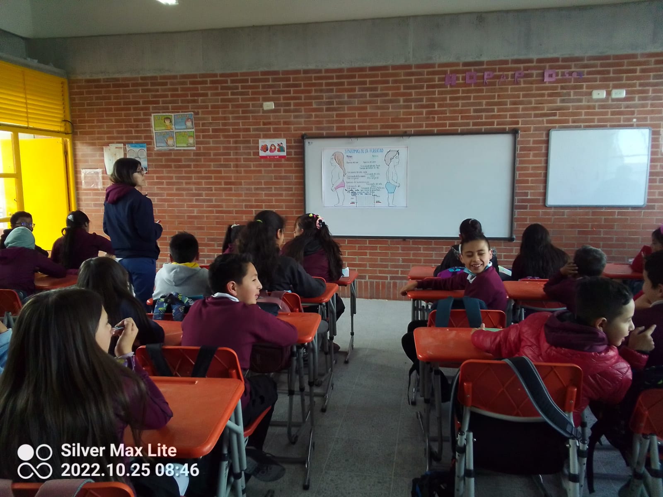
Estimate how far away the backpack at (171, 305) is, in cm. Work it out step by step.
Endpoints: (153, 299), (194, 299)
Actual span ≈ 23.0 cm
Span in pixels = 194 − 153 = 41 px
Focal length ≈ 460 px
Depth = focal length × actual span ÷ span in pixels = 460 × 23.0 ÷ 41 = 258.0 cm
